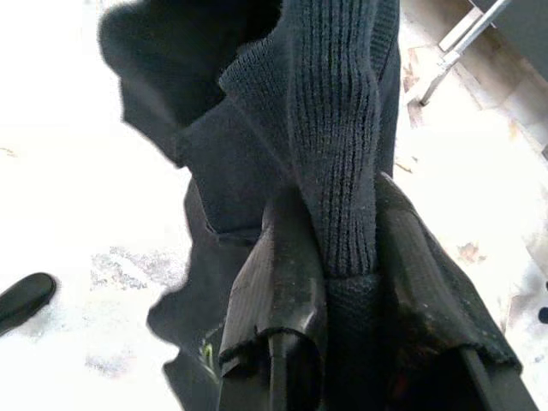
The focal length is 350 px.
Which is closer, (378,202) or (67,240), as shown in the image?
(378,202)

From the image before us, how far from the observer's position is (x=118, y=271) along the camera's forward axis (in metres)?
0.71

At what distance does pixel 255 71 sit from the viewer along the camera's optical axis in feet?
0.26

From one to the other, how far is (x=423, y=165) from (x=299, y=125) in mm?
1078

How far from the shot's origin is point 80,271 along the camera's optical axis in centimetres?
68.8

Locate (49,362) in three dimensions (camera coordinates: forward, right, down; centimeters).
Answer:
(62.4, -41.9, 29.8)

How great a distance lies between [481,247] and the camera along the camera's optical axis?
3.321 feet

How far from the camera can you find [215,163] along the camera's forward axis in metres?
0.13

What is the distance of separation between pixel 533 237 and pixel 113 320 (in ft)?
4.00

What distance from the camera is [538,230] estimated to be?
1103 mm

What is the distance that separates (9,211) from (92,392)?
0.39 metres

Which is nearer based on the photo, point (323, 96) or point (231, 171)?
point (323, 96)

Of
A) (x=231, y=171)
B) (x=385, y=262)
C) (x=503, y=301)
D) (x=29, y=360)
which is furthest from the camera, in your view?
(x=503, y=301)

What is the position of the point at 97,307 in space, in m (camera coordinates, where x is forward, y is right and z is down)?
(0.675, -0.357, 0.213)

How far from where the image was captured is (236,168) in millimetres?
125

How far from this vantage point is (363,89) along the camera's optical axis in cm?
6.1

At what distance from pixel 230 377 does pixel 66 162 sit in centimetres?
83.7

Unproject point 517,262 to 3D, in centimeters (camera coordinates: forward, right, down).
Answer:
(103.6, 73.2, 18.7)

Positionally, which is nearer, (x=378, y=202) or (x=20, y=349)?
(x=378, y=202)

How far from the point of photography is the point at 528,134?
4.122ft

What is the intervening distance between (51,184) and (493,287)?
117.1 centimetres

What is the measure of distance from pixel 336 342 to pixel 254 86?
58mm

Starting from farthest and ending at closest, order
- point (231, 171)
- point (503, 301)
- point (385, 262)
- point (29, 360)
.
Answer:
point (503, 301), point (29, 360), point (231, 171), point (385, 262)
